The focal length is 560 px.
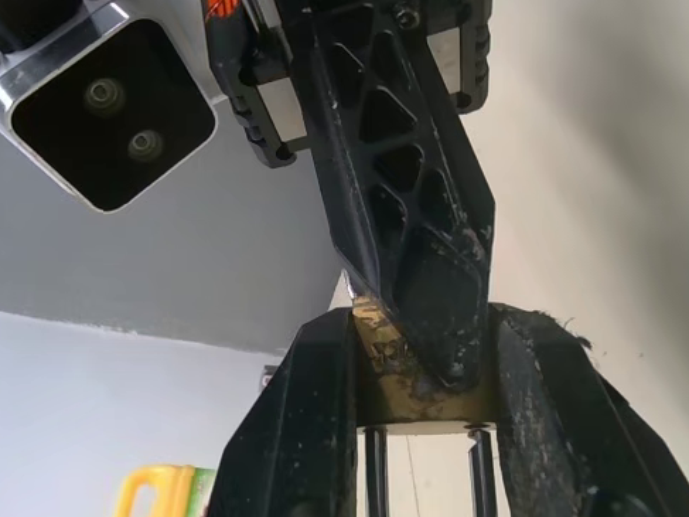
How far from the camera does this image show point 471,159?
9.6cm

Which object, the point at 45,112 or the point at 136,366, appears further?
the point at 136,366

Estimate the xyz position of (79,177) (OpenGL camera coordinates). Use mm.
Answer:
(-67, 20, -145)

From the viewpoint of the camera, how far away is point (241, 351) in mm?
856

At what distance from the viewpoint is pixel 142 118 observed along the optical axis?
145mm

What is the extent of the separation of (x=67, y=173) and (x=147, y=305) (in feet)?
2.31

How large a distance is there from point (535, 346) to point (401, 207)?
0.03 meters

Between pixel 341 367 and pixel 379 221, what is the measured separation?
0.089ft

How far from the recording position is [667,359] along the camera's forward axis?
0.565ft

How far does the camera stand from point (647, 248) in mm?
192

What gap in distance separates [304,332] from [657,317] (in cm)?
14.6

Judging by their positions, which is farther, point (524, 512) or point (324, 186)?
point (324, 186)

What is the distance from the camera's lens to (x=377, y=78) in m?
0.10

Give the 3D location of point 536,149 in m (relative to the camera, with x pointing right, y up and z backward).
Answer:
(0.101, 0.057, -0.287)

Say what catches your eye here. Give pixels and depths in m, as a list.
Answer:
- brass padlock [395,394]: 0.089 m

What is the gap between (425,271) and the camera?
9.6cm

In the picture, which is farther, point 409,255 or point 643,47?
point 643,47

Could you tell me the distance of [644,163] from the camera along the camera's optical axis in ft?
0.67
